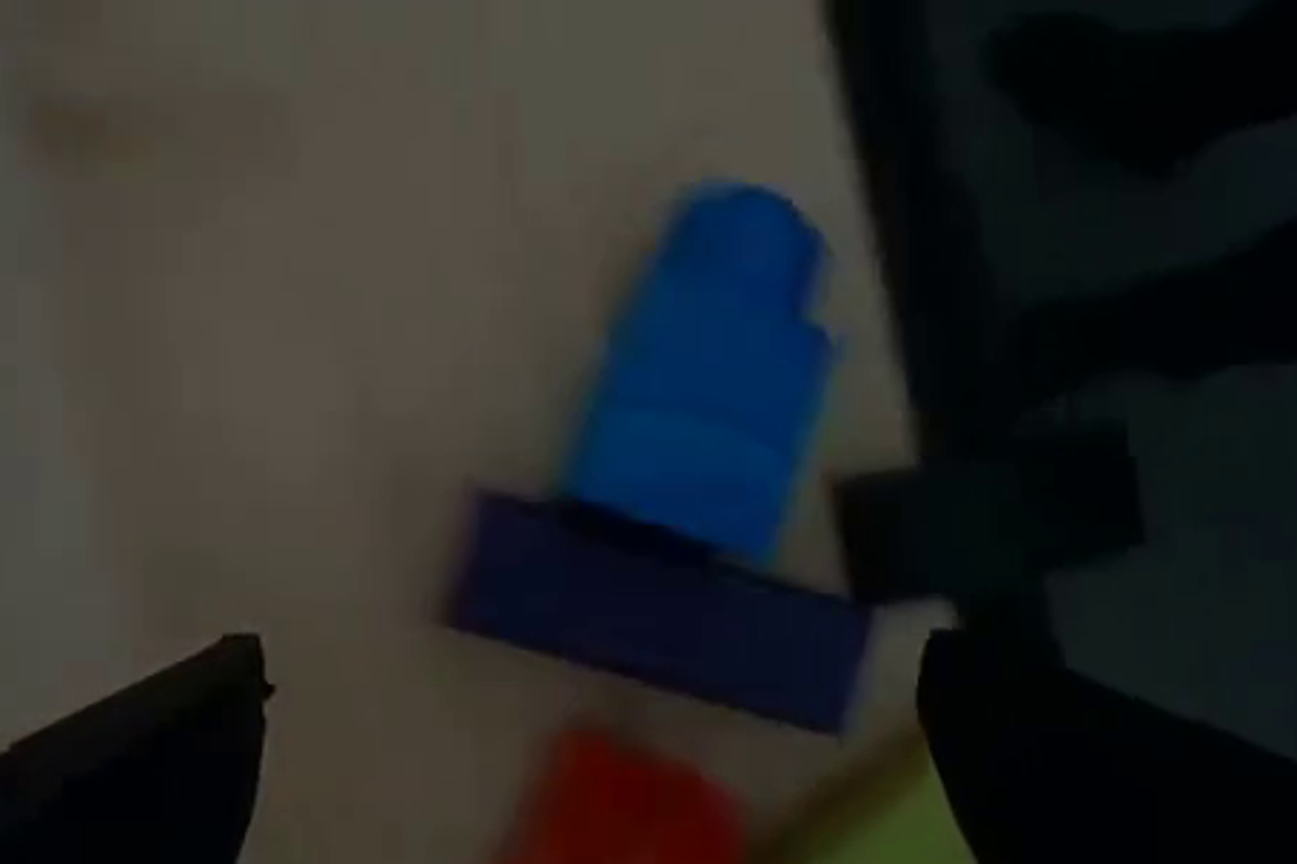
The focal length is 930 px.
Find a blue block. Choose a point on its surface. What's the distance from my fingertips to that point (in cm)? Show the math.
Where the fingertips would meet: at (610, 683), depth: about 11.0 cm
Blue block: at (580, 594), depth: about 15.9 cm
Forward = object depth - fingertip depth = 15.9 - 11.0 = 4.9 cm
Right of the fingertips: about -0.1 cm
Down from the fingertips: about -0.7 cm
Total distance = sqrt(forward^2 + right^2 + down^2) = sqrt(4.9^2 + (-0.1)^2 + (-0.7)^2) = 5.0 cm
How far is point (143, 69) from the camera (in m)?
0.16
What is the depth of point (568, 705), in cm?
17.3
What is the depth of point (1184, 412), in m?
0.19
